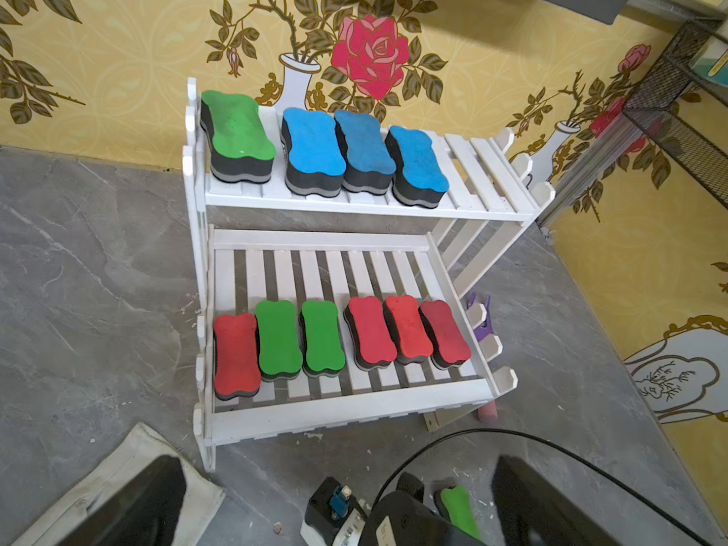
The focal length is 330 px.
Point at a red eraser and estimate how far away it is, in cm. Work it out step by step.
Location: (233, 330)
Edges: (232, 316), (238, 395)
Span in the image = √((238 − 232)² + (395 − 316)²) = 79 px
Actual span ≈ 6.8 cm
Depth = focal length × actual span / span in the image = 330 × 6.8 / 79 = 28.4 cm
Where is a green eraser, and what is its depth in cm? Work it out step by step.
Location: (276, 315)
Edges: (276, 302), (282, 377)
Span in the image = √((282 − 276)² + (377 − 302)²) = 75 px
Actual span ≈ 6.9 cm
Depth = focal length × actual span / span in the image = 330 × 6.9 / 75 = 30.4 cm
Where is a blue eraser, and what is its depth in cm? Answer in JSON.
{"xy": [309, 137], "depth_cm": 23.3}
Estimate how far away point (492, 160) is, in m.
0.32
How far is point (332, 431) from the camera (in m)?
0.42
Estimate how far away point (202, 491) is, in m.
0.34
